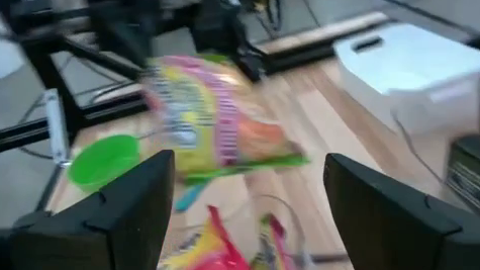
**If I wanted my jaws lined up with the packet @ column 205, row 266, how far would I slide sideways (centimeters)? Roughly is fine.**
left by 2cm

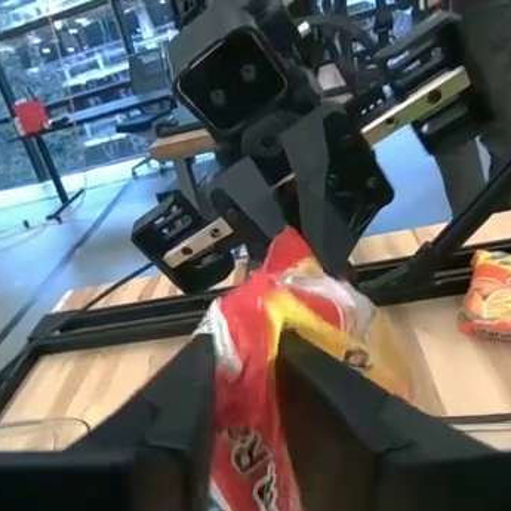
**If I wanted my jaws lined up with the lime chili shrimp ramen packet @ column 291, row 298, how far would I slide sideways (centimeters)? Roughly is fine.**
right by 1cm

